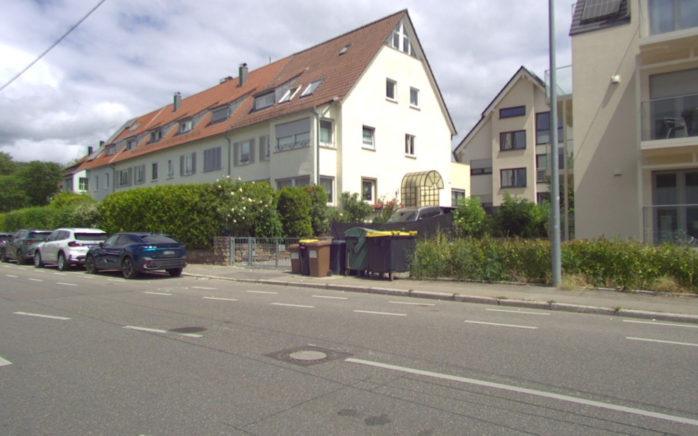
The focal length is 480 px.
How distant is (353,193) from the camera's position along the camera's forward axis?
2517 cm

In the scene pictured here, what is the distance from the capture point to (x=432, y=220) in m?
20.4

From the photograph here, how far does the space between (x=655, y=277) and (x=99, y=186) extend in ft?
160

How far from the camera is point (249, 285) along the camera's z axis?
564 inches

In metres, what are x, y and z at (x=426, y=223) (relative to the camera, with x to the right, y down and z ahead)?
(3.17, 0.22, 19.91)

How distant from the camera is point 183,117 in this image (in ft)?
135

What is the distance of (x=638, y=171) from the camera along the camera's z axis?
14239mm

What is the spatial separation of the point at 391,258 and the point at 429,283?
3.99 ft

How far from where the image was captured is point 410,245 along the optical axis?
13638mm

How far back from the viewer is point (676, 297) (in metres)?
9.84

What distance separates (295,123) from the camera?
81.8ft

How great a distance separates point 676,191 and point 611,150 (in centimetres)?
408

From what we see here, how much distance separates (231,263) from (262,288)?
5433 millimetres

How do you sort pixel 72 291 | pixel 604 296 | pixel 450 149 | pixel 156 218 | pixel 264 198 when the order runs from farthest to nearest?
pixel 450 149
pixel 156 218
pixel 264 198
pixel 72 291
pixel 604 296

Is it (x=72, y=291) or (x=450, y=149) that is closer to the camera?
(x=72, y=291)

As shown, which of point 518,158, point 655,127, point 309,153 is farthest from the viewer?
point 518,158

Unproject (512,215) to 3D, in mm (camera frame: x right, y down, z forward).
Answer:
(8222, -112, 24271)

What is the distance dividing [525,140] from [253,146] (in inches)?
776

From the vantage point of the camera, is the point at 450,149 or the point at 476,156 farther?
the point at 476,156

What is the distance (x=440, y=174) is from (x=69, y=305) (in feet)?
81.3

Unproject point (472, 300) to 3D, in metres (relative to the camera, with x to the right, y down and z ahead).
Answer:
(2.62, 1.69, 10.24)

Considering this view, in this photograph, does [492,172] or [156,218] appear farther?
[492,172]

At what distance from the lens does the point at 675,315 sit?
329 inches
